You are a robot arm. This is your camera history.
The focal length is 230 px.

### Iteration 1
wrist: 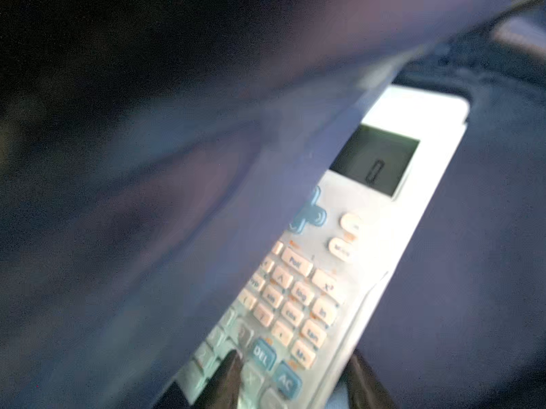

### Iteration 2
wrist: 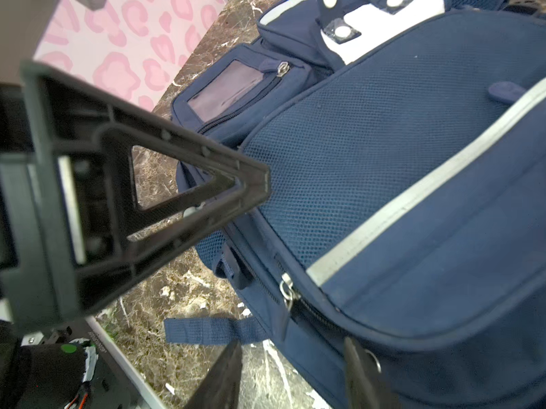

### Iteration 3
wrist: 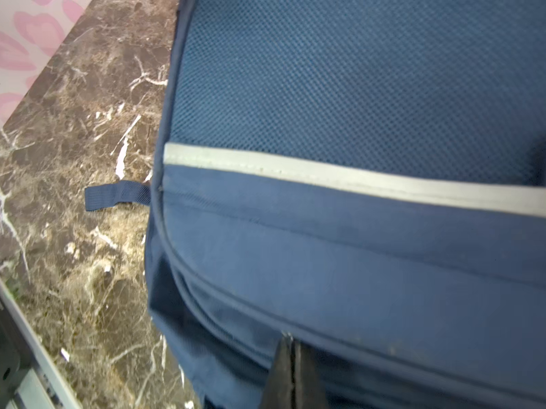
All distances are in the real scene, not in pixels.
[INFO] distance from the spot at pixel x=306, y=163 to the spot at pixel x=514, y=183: 64 mm.
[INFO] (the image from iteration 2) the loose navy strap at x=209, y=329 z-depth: 247 mm.
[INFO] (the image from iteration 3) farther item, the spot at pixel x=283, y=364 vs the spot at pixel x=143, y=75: The spot at pixel x=143, y=75.
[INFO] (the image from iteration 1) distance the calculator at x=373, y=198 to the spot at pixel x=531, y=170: 67 mm.
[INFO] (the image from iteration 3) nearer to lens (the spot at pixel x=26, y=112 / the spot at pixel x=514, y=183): The spot at pixel x=514, y=183.
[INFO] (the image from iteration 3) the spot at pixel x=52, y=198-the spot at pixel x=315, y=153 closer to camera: The spot at pixel x=315, y=153.
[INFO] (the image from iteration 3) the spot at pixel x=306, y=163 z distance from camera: 84 mm.
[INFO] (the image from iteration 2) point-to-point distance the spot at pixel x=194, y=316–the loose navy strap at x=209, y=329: 34 mm.
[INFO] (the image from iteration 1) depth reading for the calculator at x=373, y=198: 91 mm.
